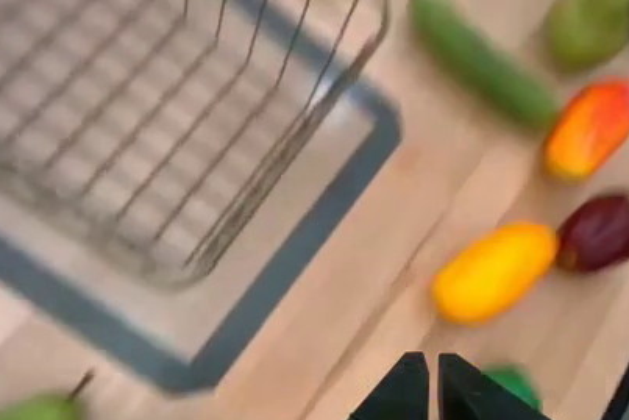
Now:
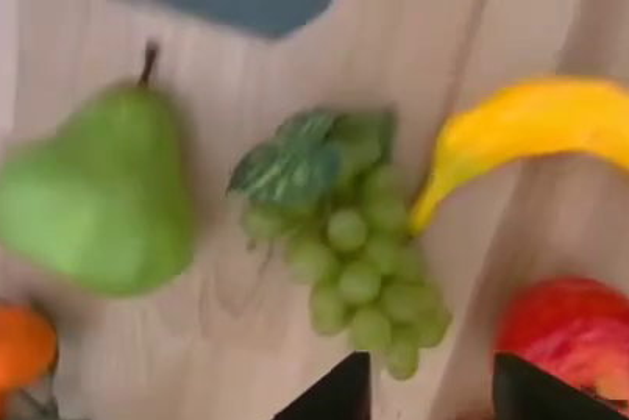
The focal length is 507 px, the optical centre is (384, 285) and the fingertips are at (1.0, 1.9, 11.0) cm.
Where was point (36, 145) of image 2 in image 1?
out of view
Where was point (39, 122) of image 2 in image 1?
out of view
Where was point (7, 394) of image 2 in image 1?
out of view
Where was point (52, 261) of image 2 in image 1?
out of view
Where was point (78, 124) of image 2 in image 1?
[10, 415]
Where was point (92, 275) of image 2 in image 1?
out of view
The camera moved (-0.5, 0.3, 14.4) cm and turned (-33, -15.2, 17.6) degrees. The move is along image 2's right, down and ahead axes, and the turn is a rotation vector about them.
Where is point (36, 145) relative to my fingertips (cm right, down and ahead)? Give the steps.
In image 1: out of view, so can't triangulate
Estimated depth ~ 19.2 cm
Right of the camera ~ -13.4 cm
Down from the camera ~ -5.4 cm
From the fingertips = (right, down, depth) - fingertips = (-13.4, -5.4, 19.2) - (1.0, 1.9, 11.0) = (-14.4, -7.3, 8.2) cm
Is that point where the fingertips would close? no
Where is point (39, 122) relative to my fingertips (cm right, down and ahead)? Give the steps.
In image 1: out of view, so can't triangulate
Estimated depth ~ 23.0 cm
Right of the camera ~ -15.9 cm
Down from the camera ~ -7.5 cm
From the fingertips = (right, down, depth) - fingertips = (-15.9, -7.5, 23.0) - (1.0, 1.9, 11.0) = (-16.9, -9.4, 12.0) cm
Is that point where the fingertips would close? no
